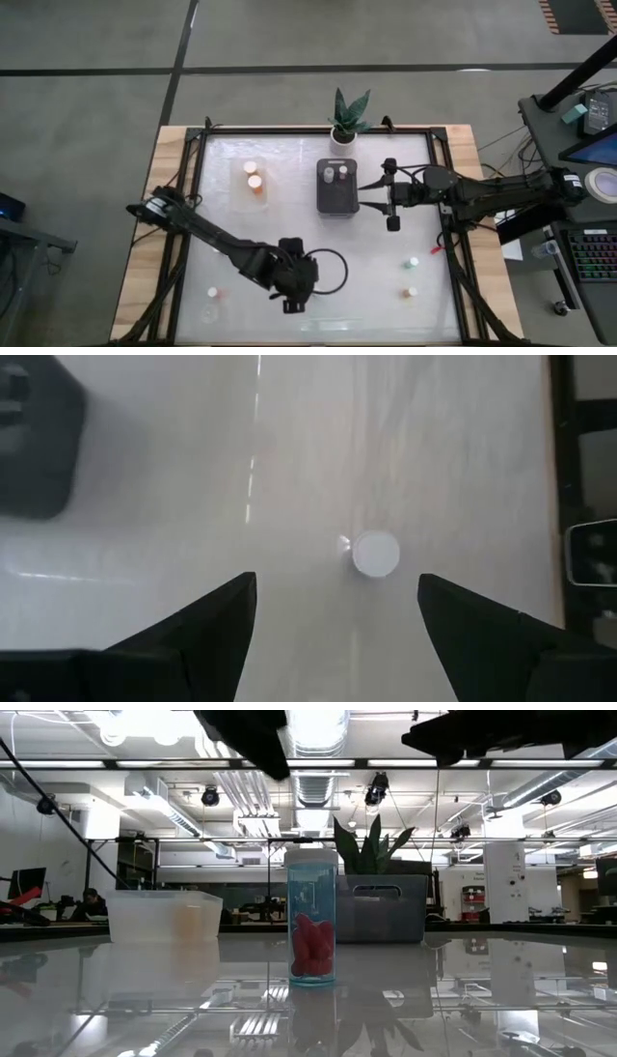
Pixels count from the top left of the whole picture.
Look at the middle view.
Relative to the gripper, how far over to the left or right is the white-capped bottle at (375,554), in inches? 1.1 inches to the right
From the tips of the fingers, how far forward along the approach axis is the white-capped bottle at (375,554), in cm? approx. 7.7 centimetres
